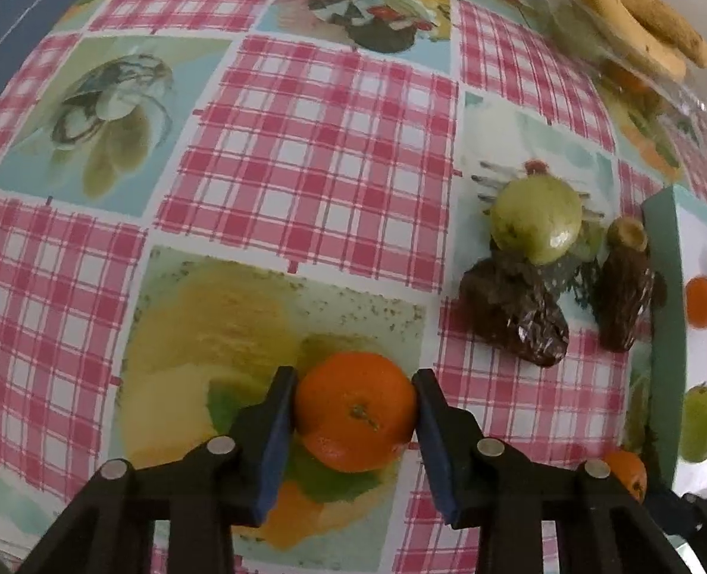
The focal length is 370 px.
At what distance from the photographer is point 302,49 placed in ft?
0.543

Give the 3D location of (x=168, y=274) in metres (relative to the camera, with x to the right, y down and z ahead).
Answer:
(-0.072, -0.005, 0.129)

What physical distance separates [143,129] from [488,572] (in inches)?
7.77

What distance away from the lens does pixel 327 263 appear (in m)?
0.142

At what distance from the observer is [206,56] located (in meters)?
0.156

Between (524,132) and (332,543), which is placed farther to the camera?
(524,132)

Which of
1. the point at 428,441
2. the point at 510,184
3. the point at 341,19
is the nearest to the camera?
the point at 428,441

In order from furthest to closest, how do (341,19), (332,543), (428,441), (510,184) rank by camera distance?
1. (341,19)
2. (510,184)
3. (332,543)
4. (428,441)

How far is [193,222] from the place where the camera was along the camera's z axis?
0.444 ft

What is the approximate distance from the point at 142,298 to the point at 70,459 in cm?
7.6

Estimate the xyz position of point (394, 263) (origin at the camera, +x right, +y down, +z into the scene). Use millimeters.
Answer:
(17, -9, 148)

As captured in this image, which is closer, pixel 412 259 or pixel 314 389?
pixel 314 389

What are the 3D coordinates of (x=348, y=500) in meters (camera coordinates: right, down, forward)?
(-0.002, 0.081, 0.122)

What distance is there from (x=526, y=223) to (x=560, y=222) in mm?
17

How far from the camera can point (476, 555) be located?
0.403 ft

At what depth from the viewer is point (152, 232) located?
5.16 inches

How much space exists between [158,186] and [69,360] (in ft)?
0.270

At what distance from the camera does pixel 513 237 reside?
0.136 m

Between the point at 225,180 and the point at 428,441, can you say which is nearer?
the point at 428,441

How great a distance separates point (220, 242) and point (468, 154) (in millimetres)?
125

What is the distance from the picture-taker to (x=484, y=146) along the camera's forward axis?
17.1cm

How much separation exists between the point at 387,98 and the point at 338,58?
0.037m

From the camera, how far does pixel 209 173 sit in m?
0.142
